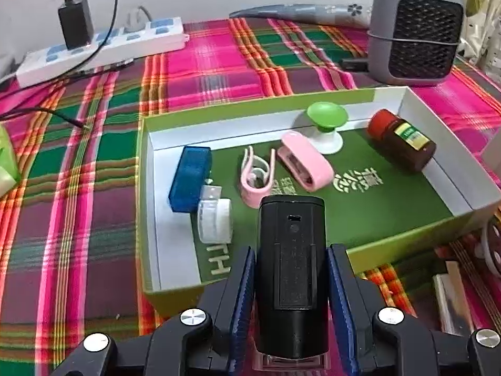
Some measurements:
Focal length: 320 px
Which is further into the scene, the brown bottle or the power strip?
The power strip
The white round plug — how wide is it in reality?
Approximately 2.0 cm
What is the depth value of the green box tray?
Approximately 16.9 cm
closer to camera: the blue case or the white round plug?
The white round plug
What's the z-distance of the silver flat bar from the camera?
Approximately 17.0 cm
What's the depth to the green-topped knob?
Approximately 24.4 cm
